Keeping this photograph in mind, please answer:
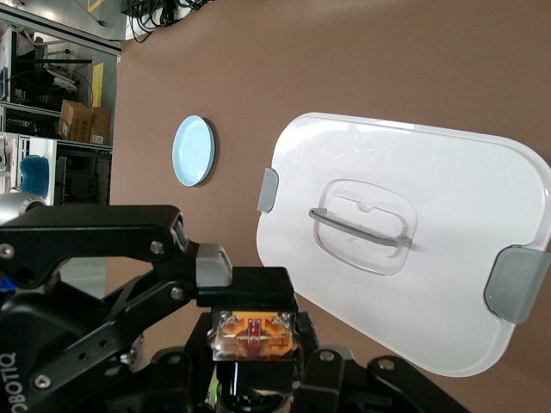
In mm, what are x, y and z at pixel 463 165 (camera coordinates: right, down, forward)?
(174, -40, 309)

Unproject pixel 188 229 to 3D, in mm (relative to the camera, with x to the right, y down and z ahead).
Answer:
(-249, 59, 927)

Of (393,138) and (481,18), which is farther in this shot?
(481,18)

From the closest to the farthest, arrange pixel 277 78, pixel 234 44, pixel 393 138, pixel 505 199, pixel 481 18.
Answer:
pixel 505 199
pixel 393 138
pixel 481 18
pixel 277 78
pixel 234 44

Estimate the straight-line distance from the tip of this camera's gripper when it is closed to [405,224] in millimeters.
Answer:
238

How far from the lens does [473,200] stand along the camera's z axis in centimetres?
30.3

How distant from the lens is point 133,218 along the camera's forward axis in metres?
0.141

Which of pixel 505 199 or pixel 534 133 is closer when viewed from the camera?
pixel 505 199

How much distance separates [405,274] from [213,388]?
0.253m

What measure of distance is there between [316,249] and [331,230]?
0.112 ft

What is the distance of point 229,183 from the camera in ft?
2.628

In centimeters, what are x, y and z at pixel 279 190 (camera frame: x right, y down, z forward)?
(0.2, -2.4, 46.8)

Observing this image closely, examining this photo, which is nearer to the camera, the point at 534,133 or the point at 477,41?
the point at 534,133

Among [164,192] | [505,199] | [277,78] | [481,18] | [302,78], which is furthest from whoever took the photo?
[164,192]

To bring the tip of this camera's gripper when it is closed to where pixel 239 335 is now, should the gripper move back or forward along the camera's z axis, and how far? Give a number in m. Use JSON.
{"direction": "back", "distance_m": 0.040}

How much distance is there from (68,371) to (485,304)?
316 mm

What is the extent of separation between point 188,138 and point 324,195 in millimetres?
601

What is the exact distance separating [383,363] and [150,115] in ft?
3.738

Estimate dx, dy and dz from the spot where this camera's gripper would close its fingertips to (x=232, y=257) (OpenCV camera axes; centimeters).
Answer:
(-9.7, 5.8, 62.7)

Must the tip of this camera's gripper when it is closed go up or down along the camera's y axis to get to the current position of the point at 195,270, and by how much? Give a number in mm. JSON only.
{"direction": "up", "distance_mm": 33}

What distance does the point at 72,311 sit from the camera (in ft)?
0.459

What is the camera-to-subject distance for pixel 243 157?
2.512 ft

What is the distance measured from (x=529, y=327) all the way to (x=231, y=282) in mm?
427

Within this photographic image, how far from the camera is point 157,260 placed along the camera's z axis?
0.140 metres

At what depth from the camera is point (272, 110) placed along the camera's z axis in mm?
702

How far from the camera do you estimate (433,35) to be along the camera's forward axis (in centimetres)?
47.5

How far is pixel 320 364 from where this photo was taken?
0.111m
